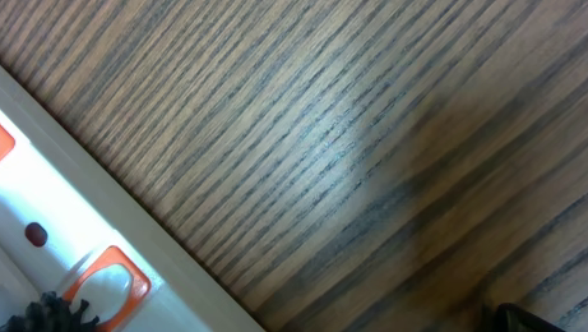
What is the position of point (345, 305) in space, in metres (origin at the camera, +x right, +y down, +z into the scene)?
(0.014, 0.037, 0.109)

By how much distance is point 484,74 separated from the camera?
0.325ft

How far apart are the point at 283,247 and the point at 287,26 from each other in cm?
6.0

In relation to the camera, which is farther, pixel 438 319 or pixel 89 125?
pixel 89 125

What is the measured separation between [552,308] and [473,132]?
0.149 feet

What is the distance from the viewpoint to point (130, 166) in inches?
4.91

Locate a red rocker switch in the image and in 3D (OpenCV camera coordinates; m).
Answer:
(103,286), at (-0.047, 0.030, 0.102)

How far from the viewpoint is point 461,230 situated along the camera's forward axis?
0.101 m

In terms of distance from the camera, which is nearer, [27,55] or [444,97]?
[444,97]

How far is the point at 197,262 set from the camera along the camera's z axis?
4.62 inches

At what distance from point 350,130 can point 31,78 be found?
105 millimetres

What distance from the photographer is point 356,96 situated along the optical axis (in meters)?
0.107

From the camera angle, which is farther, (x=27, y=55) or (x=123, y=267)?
(x=27, y=55)

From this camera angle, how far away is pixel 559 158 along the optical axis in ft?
0.313

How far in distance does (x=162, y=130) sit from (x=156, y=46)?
25 mm

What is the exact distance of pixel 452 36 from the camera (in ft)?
0.330

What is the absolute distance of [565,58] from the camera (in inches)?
3.72

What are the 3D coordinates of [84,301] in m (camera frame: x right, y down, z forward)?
(-0.052, 0.034, 0.101)
